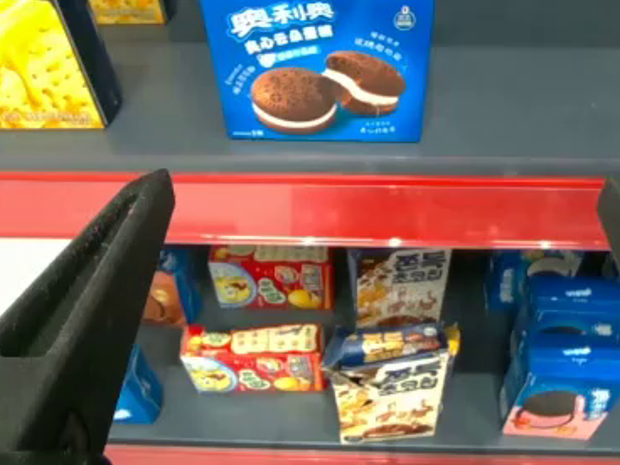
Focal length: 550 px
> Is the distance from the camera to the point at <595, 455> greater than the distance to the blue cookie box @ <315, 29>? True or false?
True.
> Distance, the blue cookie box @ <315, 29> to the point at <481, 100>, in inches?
4.8 in.
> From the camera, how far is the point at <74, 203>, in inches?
12.4 in.
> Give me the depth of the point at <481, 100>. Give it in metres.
0.331 m.
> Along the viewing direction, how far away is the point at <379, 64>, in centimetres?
27.4 cm.
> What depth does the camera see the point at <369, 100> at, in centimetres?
28.9 cm.
